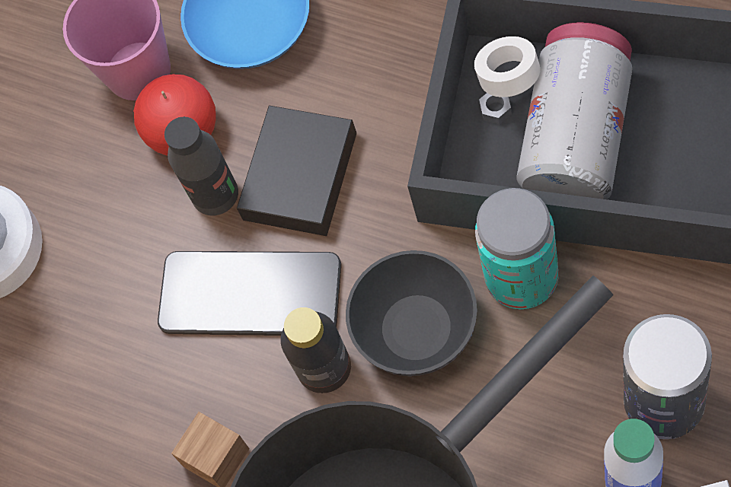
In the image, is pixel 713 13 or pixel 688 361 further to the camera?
pixel 713 13

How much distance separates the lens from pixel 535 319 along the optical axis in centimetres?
142.5

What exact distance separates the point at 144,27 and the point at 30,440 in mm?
396

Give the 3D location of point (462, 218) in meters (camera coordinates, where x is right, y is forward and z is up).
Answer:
(0.083, 1.446, 0.022)

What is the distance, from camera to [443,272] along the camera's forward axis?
1423mm

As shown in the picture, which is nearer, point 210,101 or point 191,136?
point 191,136

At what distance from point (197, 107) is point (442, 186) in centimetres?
24.0

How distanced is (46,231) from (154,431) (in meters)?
0.221

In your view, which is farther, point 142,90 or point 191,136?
point 142,90

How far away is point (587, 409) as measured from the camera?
138.8cm

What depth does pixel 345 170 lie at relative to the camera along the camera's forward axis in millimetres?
1502

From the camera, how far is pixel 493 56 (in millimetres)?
1453

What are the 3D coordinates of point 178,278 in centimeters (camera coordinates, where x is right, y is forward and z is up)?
(-16.4, 147.8, -3.1)

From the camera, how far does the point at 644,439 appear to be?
123.6cm

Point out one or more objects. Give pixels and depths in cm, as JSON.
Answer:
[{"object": "box", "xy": [297, 170], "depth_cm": 148.0}]

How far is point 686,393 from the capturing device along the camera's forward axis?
49.65 inches

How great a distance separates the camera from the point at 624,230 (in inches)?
55.12

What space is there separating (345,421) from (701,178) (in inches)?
15.06
